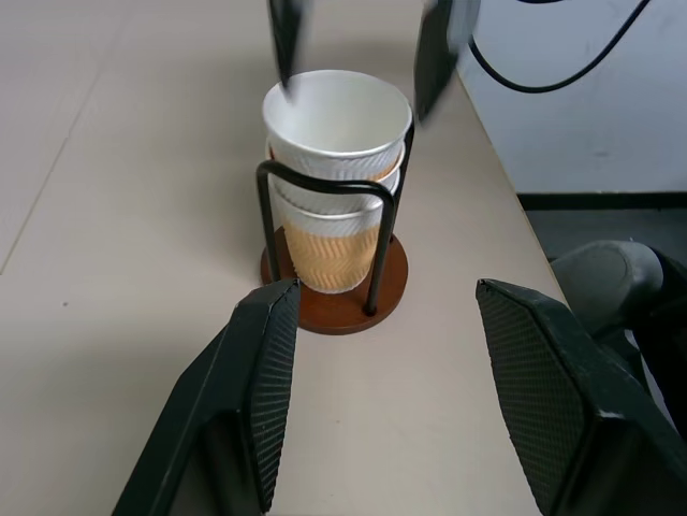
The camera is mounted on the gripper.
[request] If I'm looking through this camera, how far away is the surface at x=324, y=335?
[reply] 11.0 inches
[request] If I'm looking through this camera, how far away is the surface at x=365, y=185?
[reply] 7.4 inches
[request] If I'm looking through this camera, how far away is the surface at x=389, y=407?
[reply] 10.0 inches
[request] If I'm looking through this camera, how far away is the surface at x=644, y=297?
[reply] 17.1 inches
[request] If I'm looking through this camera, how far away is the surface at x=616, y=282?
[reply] 17.7 inches
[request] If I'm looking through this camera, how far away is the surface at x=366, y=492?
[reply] 9.0 inches
